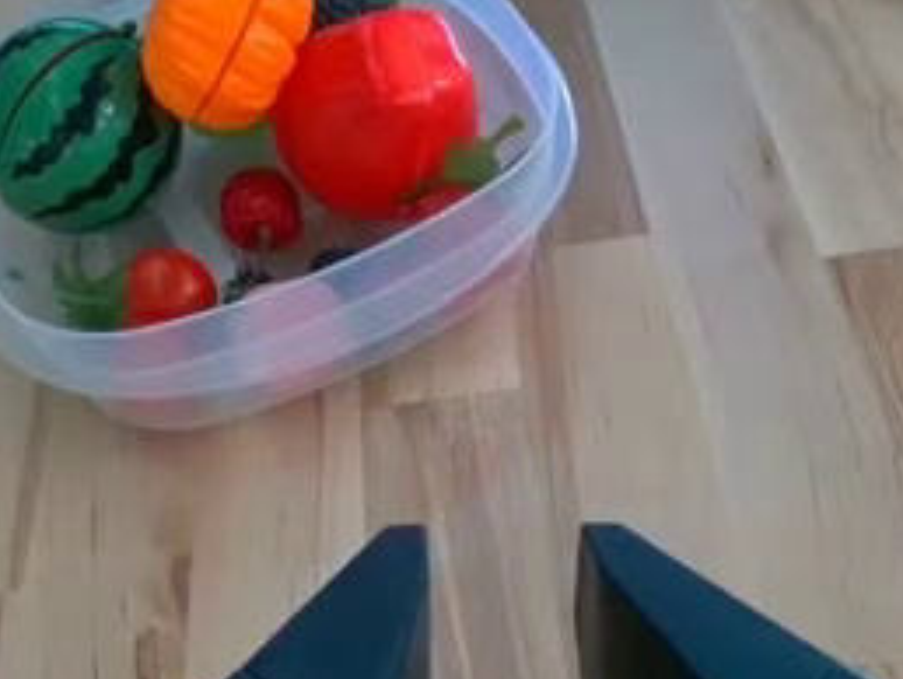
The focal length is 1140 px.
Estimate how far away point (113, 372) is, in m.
0.270
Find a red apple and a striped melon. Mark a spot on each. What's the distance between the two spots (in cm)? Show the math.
Red apple: pixel (386, 106), depth ~ 29.2 cm
Striped melon: pixel (75, 117), depth ~ 30.0 cm
Gap across the image ~ 8.3 cm
Depth gap = 30.0 - 29.2 = 0.8 cm
Total distance = sqrt(gap across the image**2 + depth gap**2) = sqrt(8.3**2 + 0.8**2) = 8.3 cm
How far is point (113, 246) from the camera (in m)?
0.338
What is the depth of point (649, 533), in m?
0.263
